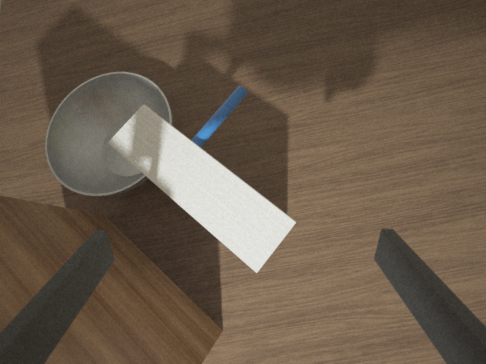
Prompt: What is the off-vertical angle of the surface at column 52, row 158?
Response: 11 degrees.

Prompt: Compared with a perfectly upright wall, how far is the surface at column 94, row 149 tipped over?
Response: 48 degrees.

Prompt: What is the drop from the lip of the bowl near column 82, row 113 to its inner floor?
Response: 4 cm.

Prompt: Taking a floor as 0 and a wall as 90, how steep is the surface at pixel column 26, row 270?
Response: 90 degrees.

